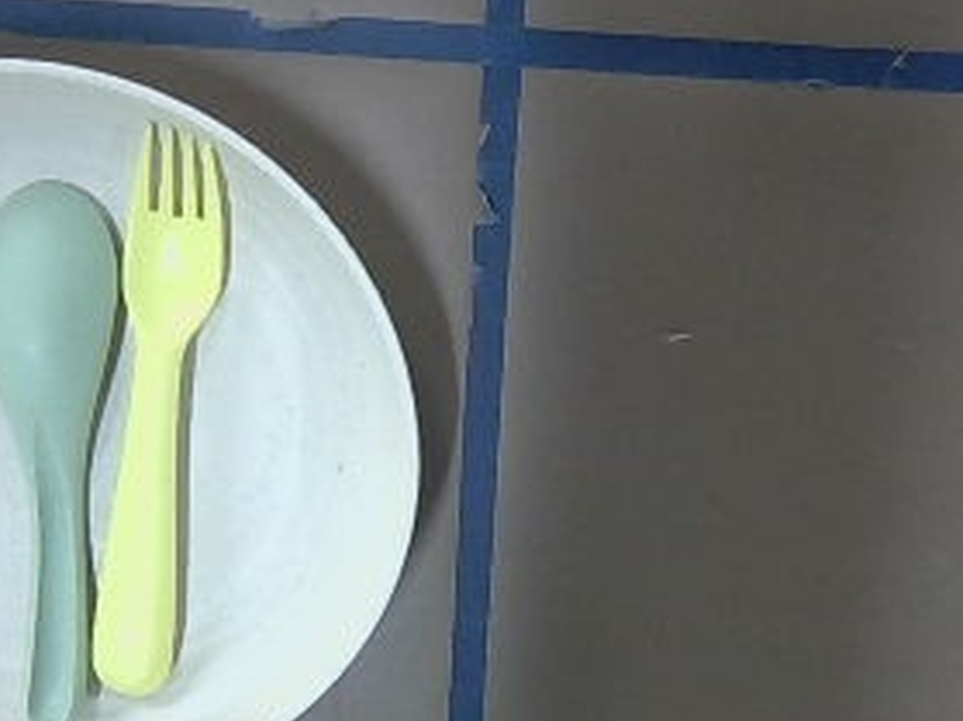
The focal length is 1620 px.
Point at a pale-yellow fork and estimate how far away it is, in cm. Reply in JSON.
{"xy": [153, 439], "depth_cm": 43.0}
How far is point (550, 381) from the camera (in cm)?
43.5
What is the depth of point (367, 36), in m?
0.408
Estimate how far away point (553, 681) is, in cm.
46.1
